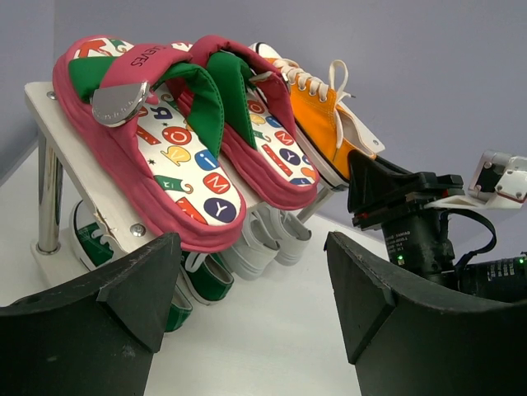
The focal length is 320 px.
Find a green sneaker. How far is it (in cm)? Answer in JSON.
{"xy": [209, 280], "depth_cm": 50.4}
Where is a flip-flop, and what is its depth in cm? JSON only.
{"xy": [160, 160], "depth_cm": 25.1}
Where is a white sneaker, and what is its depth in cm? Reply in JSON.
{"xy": [282, 224], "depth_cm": 63.8}
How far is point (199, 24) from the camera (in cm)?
58.8
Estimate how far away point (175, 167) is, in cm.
25.5
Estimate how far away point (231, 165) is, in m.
0.343
